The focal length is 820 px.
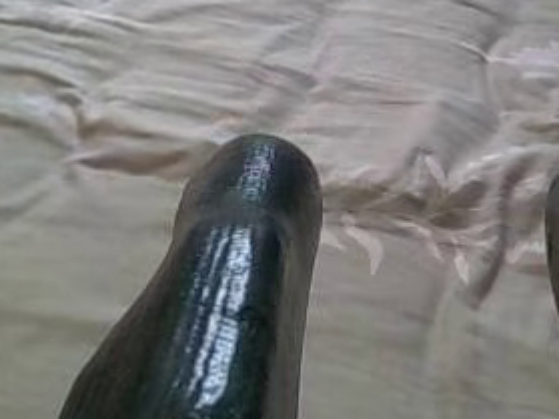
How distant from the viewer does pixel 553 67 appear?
0.601 meters

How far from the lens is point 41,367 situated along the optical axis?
43.0cm

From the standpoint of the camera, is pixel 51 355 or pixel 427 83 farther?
pixel 427 83

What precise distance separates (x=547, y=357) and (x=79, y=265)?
265 mm

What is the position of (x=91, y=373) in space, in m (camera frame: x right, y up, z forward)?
(-0.016, -0.014, 0.071)

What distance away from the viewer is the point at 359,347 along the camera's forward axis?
43.3cm

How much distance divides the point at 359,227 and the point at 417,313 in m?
0.070

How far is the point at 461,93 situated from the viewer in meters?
0.578

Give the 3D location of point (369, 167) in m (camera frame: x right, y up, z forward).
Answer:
(0.059, 0.027, 0.523)

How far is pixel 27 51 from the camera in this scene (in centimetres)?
61.0

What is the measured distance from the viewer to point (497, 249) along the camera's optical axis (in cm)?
47.5

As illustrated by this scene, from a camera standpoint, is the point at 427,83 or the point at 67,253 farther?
the point at 427,83

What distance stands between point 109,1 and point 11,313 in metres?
0.301

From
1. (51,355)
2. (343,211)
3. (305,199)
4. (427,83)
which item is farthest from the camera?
(427,83)

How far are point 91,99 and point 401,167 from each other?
0.727ft

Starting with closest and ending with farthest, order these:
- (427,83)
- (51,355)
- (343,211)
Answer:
(51,355) → (343,211) → (427,83)

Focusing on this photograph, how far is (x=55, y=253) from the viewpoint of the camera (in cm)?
47.9

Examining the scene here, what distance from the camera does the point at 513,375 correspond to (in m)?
0.418

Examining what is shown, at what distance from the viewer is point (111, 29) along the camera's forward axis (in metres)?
0.630

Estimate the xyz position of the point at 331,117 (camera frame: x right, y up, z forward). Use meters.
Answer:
(0.036, 0.064, 0.561)

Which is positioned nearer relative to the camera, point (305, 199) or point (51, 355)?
point (305, 199)

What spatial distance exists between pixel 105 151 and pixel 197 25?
0.151 meters

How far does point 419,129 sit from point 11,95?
0.931 ft
